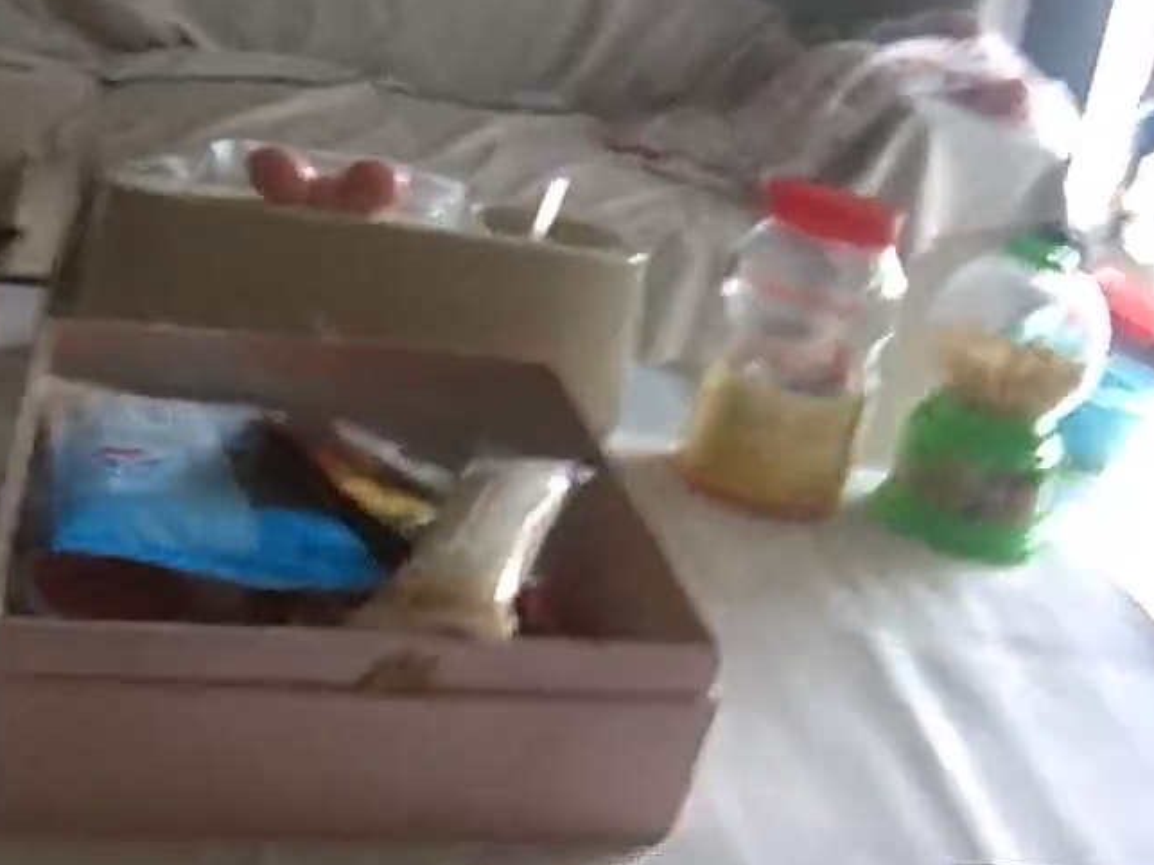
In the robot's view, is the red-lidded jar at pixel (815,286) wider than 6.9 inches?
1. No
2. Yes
1.
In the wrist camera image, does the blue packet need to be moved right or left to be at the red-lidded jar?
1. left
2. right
2.
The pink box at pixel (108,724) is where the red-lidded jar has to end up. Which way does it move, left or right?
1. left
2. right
1.
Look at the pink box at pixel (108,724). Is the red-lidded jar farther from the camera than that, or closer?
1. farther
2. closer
1.
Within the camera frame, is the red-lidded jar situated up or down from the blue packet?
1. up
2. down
1.
